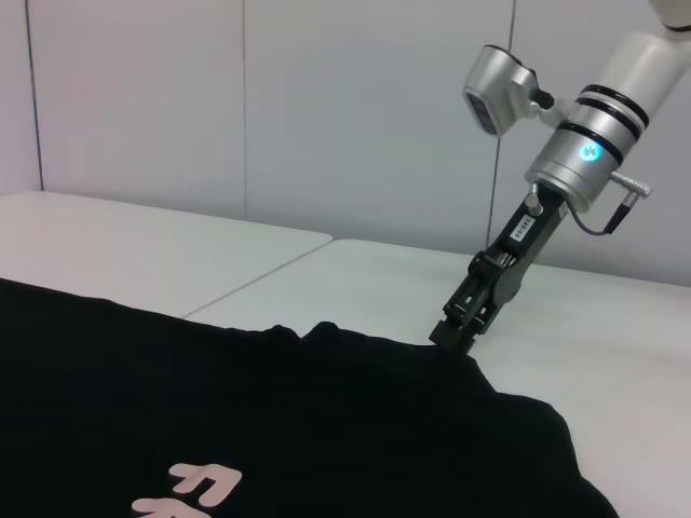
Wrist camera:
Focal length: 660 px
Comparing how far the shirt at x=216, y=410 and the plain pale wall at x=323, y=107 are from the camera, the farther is the plain pale wall.
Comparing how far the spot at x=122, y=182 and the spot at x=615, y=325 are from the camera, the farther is the spot at x=122, y=182.
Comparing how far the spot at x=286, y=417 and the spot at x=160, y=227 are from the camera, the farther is the spot at x=160, y=227.
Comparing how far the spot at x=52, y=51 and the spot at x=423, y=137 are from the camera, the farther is the spot at x=52, y=51.
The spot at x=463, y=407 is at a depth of 18.1 in.
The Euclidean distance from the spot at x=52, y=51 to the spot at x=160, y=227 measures 13.8 in.
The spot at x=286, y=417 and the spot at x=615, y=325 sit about 14.4 in from each other.
